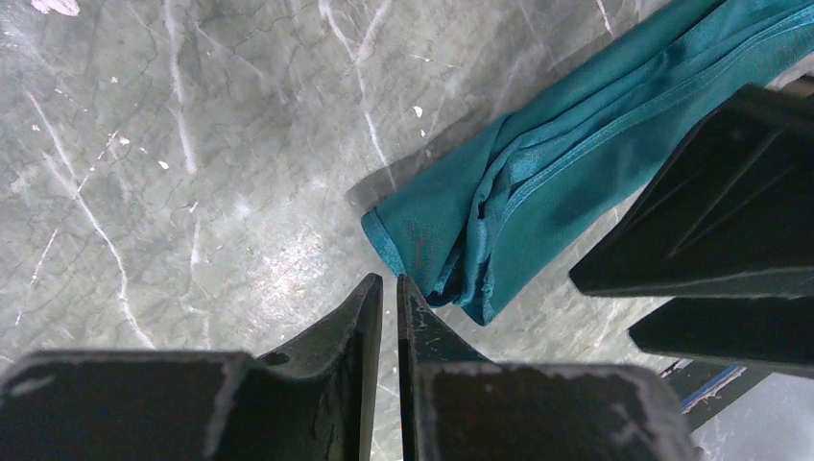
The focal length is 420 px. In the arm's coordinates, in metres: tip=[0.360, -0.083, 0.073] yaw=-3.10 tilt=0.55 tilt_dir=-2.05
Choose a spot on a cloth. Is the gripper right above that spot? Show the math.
Cloth: pixel (470, 230)
Spot straight below the gripper: (366, 236)
Offset right in the picture ≈ 0.047 m
Offset up in the picture ≈ 0.001 m
Picture right, in the arm's axes = (cos(yaw), sin(yaw)) = (cos(-3.10), sin(-3.10)) = (-0.999, -0.042)
Picture up, in the arm's axes = (-sin(yaw), cos(yaw)) = (0.042, -0.999)
Move = offset right · picture right + offset up · picture up = 0.047 · (-0.999, -0.042) + 0.001 · (0.042, -0.999) = (-0.047, -0.003) m
New position = tip + move = (0.360, -0.083) + (-0.047, -0.003) = (0.313, -0.086) m
Length of the move = √((-0.047)² + (-0.003)²) = 0.047 m
Lined up (within 0.02 m)? 0.047 ≥ 0.02, so no
